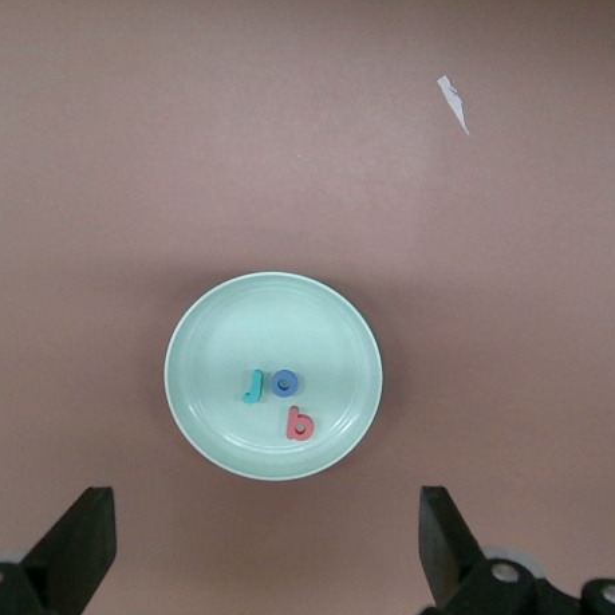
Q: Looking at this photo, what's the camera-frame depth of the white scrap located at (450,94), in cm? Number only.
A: 45.3
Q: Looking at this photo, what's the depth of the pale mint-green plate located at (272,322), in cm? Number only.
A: 48.6
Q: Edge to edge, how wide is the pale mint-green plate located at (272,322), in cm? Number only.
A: 19.8
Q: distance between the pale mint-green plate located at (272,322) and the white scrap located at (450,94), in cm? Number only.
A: 25.8
